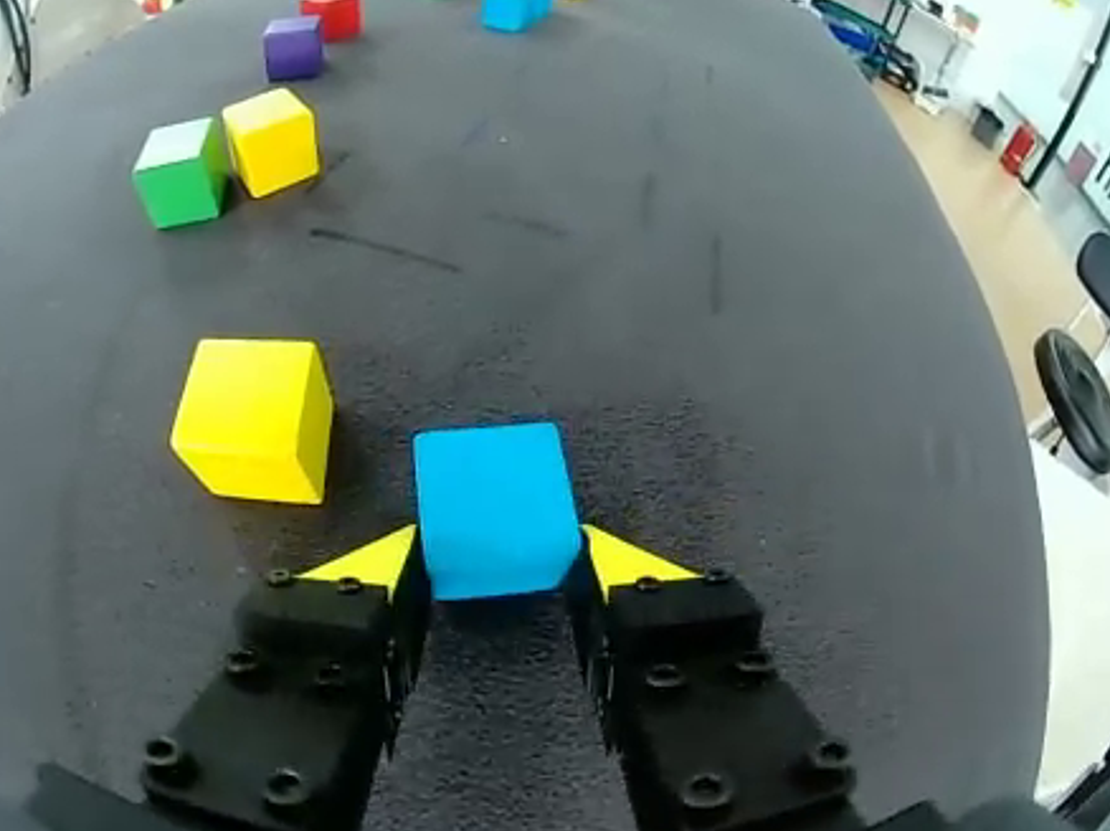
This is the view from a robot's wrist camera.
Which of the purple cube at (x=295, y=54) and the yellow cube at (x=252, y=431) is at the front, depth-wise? The yellow cube.
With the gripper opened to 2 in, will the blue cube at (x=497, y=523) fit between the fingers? Yes.
